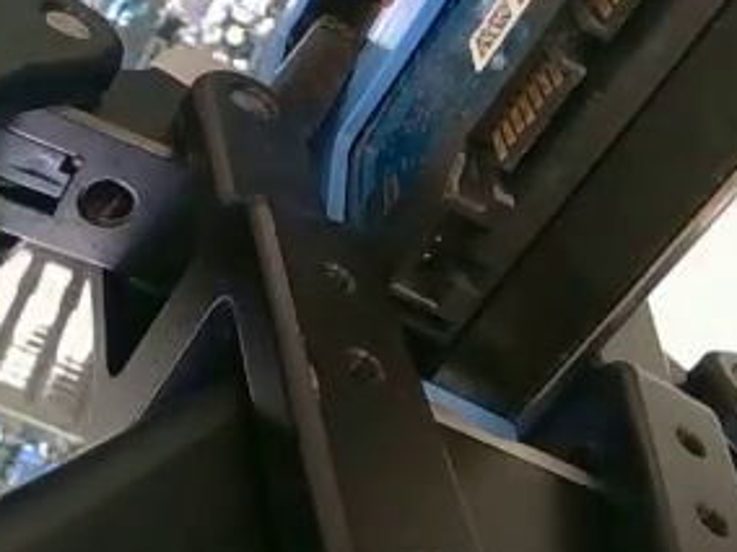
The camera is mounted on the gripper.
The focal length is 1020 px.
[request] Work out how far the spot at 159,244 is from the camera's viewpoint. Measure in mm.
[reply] 107mm
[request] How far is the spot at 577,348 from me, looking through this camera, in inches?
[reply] 4.0in
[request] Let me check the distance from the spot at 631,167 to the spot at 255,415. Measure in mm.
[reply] 40mm
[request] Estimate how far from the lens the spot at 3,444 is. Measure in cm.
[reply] 41.6cm
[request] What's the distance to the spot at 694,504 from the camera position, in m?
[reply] 0.088m
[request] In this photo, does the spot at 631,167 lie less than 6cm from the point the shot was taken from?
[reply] No
